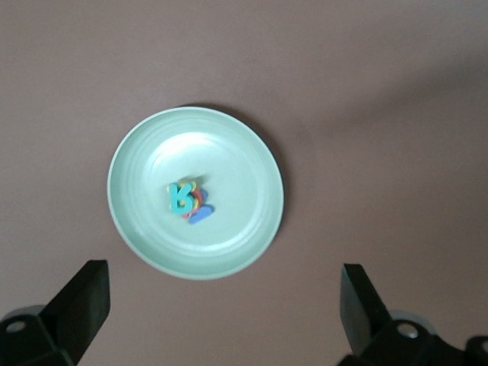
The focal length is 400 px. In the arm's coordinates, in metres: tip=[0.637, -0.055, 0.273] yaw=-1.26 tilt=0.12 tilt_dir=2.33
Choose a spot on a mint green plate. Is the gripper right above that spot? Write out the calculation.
Mint green plate: pixel (201, 144)
Where the gripper would land: (269, 158)
Offset right in the image ≈ -0.077 m
Offset up in the image ≈ 0.011 m
Image right, in the arm's axes = (cos(yaw), sin(yaw)) = (cos(-1.26), sin(-1.26)) = (0.306, -0.952)
Image up, in the arm's axes = (-sin(yaw), cos(yaw)) = (0.952, 0.306)
Move = offset right × image right + offset up × image up = -0.077 × (0.306, -0.952) + 0.011 × (0.952, 0.306) = (-0.013, 0.077) m
Target = tip + move = (0.637, -0.055) + (-0.013, 0.077) = (0.624, 0.022) m
Distance to move = √((-0.013)² + 0.077²) = 0.078 m
Lined up (within 0.02 m)? 0.078 ≥ 0.02, so no
